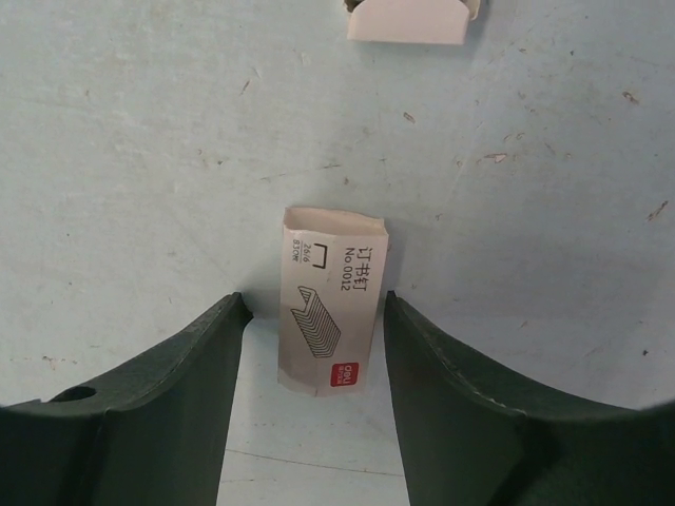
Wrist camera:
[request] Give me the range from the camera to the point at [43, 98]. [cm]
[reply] 12.3 centimeters
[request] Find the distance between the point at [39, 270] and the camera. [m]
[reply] 0.143 meters
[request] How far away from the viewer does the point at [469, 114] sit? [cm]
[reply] 13.1 centimeters
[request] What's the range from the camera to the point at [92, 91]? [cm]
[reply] 12.3 centimeters
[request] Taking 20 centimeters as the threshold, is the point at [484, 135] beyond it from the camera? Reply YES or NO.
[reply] NO
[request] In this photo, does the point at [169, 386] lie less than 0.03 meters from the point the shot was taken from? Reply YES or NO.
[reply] NO
